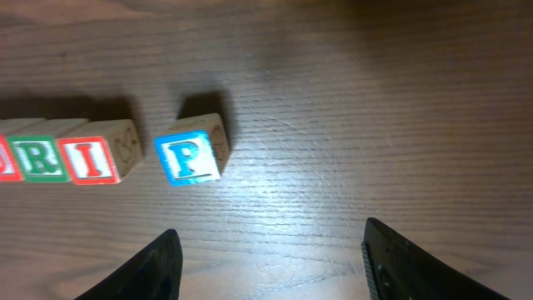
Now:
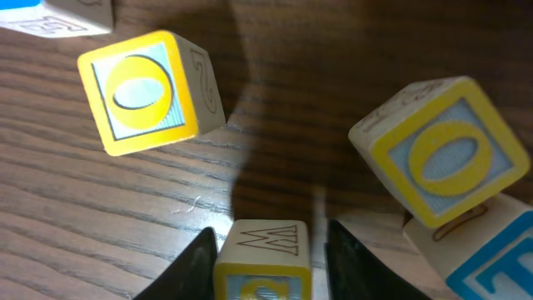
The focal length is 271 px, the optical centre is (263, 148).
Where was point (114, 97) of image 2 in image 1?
out of view
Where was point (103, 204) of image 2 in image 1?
out of view
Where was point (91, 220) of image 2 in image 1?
out of view
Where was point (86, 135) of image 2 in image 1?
out of view
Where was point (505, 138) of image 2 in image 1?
out of view
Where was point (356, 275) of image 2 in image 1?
on the gripper
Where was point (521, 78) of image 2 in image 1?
out of view
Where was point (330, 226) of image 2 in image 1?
on the gripper
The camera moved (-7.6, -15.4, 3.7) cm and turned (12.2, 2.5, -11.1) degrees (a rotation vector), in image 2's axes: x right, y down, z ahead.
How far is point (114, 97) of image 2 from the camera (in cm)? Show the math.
Match in image 1: out of view, so can't triangulate
Depth by eye ≈ 7.5 cm
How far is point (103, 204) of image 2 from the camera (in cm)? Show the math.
Match in image 1: out of view, so can't triangulate
Depth by eye ≈ 11.6 cm
